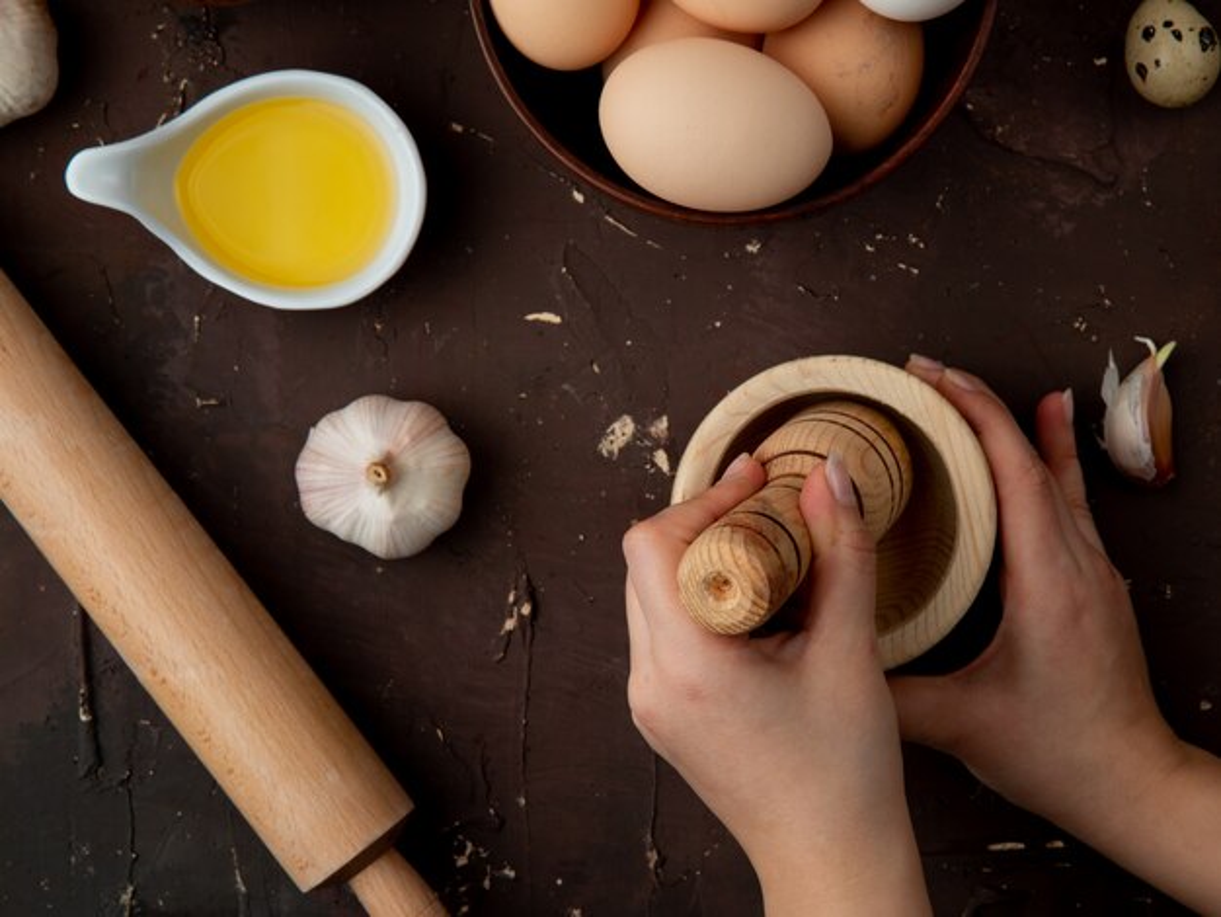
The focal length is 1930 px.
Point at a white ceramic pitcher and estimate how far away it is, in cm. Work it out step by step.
Pixel: (170, 141)
Endpoints: (69, 172), (424, 192)
Size in the image = √((424 - 69)² + (192 - 172)²) = 356 px
Actual size ≈ 10.9 cm
Distance from the camera = focal length · actual size / size in the image = 1930 · 10.9 / 356 = 59.1 cm
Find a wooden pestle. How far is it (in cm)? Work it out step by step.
Pixel: (777, 523)
Endpoints: (693, 615), (884, 414)
Size in the image = √((884 - 693)² + (615 - 414)²) = 277 px
Actual size ≈ 6.7 cm
Distance from the camera = focal length · actual size / size in the image = 1930 · 6.7 / 277 = 46.7 cm
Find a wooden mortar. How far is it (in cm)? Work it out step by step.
Pixel: (884, 482)
Endpoints: (677, 475), (993, 518)
Size in the image = √((993 - 677)² + (518 - 475)²) = 319 px
Actual size ≈ 8.6 cm
Distance from the camera = focal length · actual size / size in the image = 1930 · 8.6 / 319 = 52.0 cm
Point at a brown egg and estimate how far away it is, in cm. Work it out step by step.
Pixel: (712, 125)
Endpoints: (601, 98), (829, 153)
Size in the image = √((829 - 601)² + (153 - 98)²) = 235 px
Actual size ≈ 6.3 cm
Distance from the camera = focal length · actual size / size in the image = 1930 · 6.3 / 235 = 51.7 cm
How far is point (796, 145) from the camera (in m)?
0.522
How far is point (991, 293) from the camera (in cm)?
61.0
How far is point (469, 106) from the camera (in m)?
0.616
